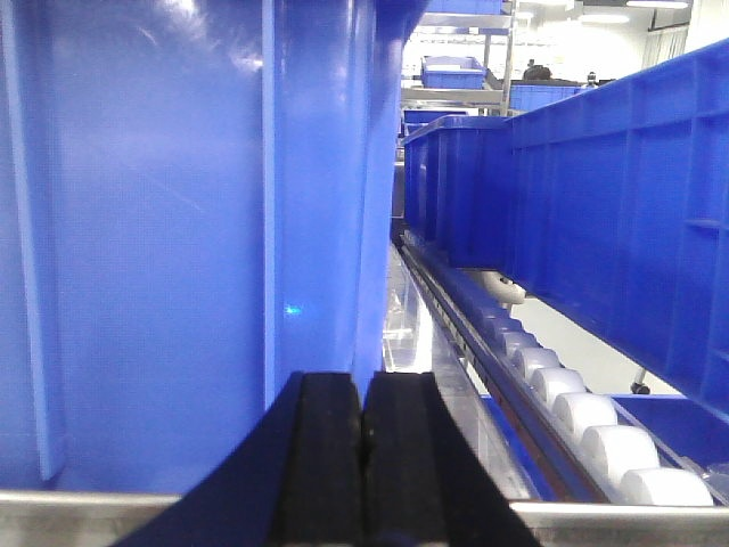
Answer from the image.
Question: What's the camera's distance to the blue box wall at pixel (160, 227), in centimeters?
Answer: 16.6 cm

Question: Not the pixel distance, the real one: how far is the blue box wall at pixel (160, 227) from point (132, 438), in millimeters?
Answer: 84 mm

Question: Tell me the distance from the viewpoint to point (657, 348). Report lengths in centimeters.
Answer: 29.0 cm

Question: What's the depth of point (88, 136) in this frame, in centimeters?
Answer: 16.3 cm

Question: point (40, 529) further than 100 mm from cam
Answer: yep

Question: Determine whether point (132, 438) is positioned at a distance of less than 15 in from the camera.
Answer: yep

